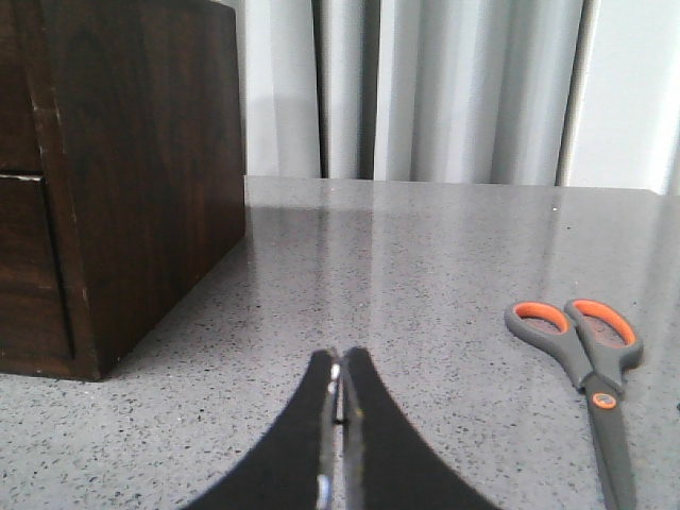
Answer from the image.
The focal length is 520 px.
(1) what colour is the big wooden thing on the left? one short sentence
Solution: It's dark brown.
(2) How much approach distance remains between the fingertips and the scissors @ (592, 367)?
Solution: ~15.4 centimetres
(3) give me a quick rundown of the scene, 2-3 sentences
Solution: A speckled grey surface has a dark wooden box or cabinet on the left and a pair of grey and orange scissors on the right. White vertical panels or folds run along the back. A dark gripper reaches in from the bottom centre, and nothing is clearly held in it.
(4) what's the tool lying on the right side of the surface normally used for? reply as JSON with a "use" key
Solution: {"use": "cutting things like paper, tape or string"}
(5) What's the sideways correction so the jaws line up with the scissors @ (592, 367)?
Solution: 14.3 centimetres right
